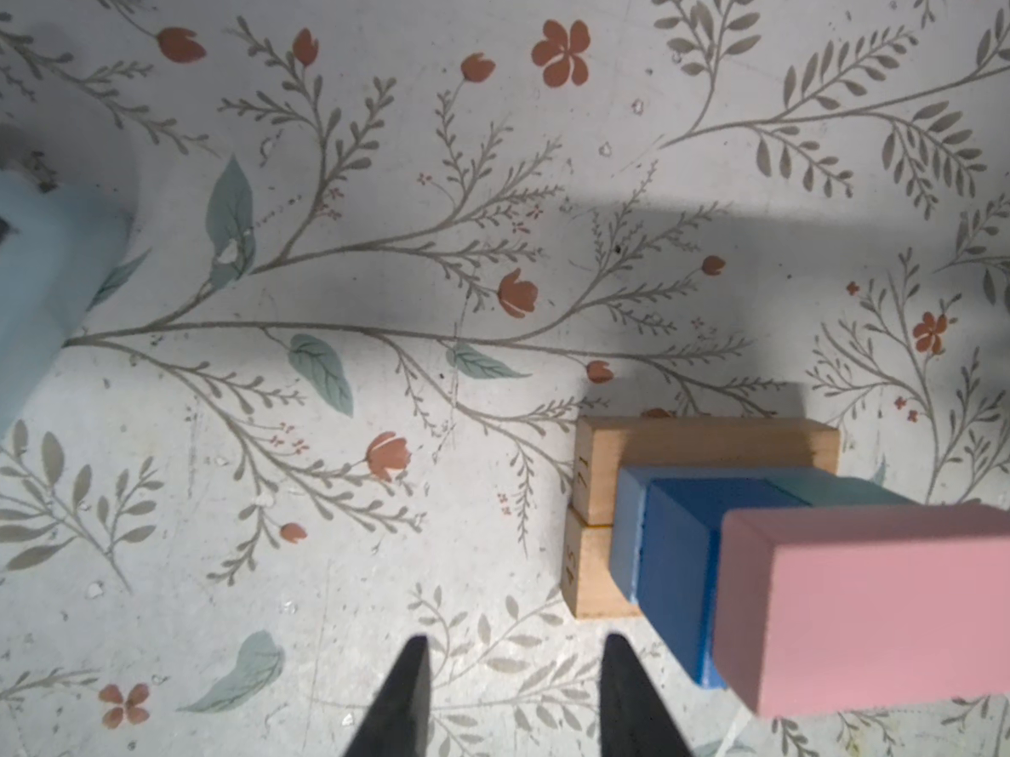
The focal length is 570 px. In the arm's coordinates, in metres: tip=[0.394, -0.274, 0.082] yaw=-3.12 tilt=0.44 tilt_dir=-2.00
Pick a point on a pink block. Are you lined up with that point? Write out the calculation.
Pink block: pixel (879, 606)
Spot straight below the gripper: (458, 520)
Offset right in the picture ≈ 0.064 m
Offset up in the picture ≈ 0.008 m, ignoring height (the point only appears below the landing spot because of the viewpoint)
Picture right, in the arm's axes = (cos(yaw), sin(yaw)) = (cos(-3.12), sin(-3.12)) = (-1.000, -0.022)
Picture up, in the arm's axes = (-sin(yaw), cos(yaw)) = (0.022, -1.000)
Move = offset right * picture right + offset up * picture up = 0.064 * (-1.000, -0.022) + 0.008 * (0.022, -1.000) = (-0.064, -0.009) m
Target = tip + move = (0.394, -0.274) + (-0.064, -0.009) = (0.330, -0.283) m
Distance to move = sqrt((-0.064)^2 + (-0.009)^2) = 0.065 m
Lined up (within 0.02 m)? 0.065 >= 0.02, so no
